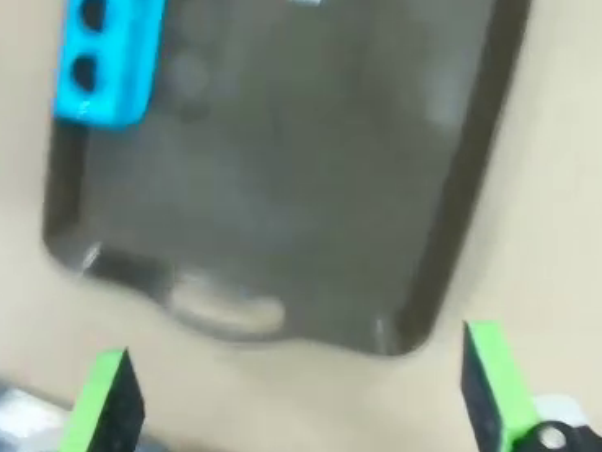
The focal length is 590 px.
Looking at this photo, what's the depth of the tray at (258, 159)? Use millimeters.
approx. 396 mm

Find the depth of pixel (501, 100). Use millimeters.
approx. 343 mm

What's the distance to pixel (426, 423) from the camera position? Use millimeters.
approx. 461 mm

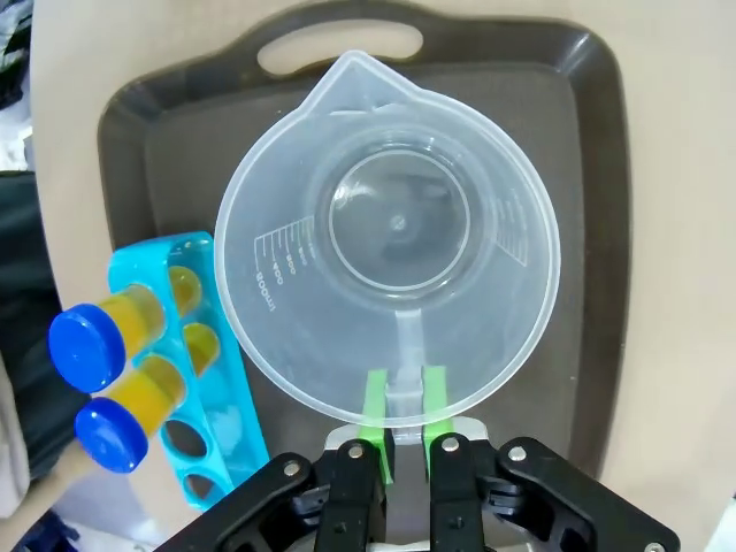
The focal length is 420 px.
Looking at this photo, what's the depth of the blue rack at (190, 357)? Use millimeters.
approx. 194 mm

Find the depth of pixel (307, 445). Use millimeters.
approx. 266 mm

What's the distance to pixel (423, 162) from the camera position? Use millimeters.
approx. 190 mm

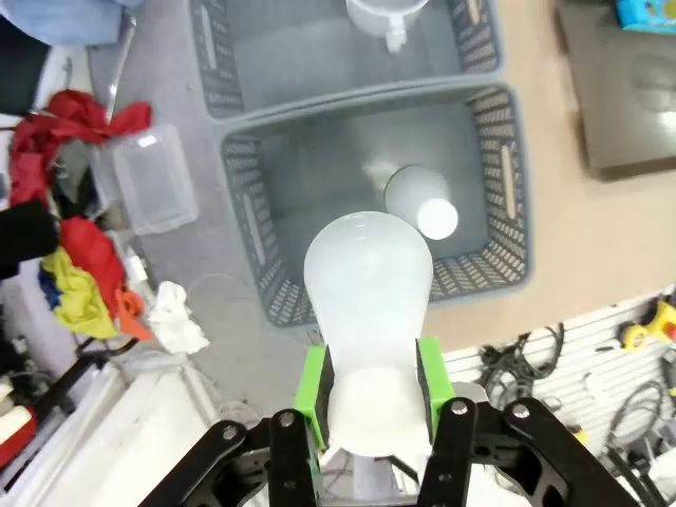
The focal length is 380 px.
Looking at this photo, what's the depth of the grey basket at (255, 226)? Use millimeters.
approx. 432 mm

Find the depth of pixel (360, 101). Use millimeters.
approx. 339 mm

What's the distance to pixel (316, 191) from the camera position? Use millimeters.
approx. 487 mm

